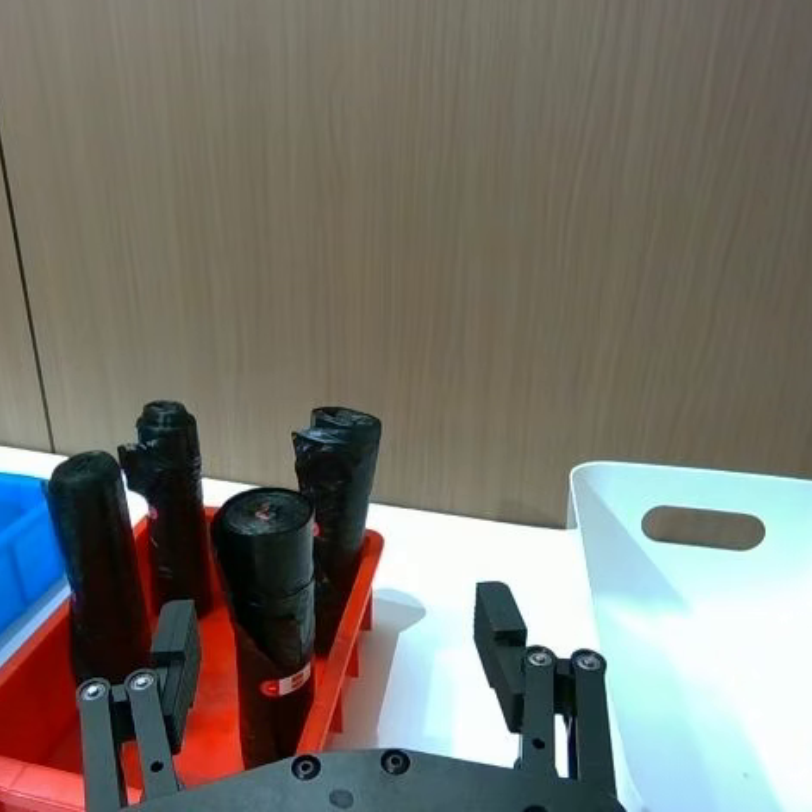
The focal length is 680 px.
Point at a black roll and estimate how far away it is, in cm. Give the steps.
Location: (111, 638)
Edge pixels: (68, 572), (134, 562)
Size in pixels = √((134 − 68)² + (572 − 562)²) = 67 px
Physical size ≈ 3.6 cm
Distance from the camera = focal length × physical size / size in pixels = 680 × 3.6 / 67 = 36.5 cm
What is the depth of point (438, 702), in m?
0.429
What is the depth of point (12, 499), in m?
0.559
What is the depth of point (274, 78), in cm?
55.3
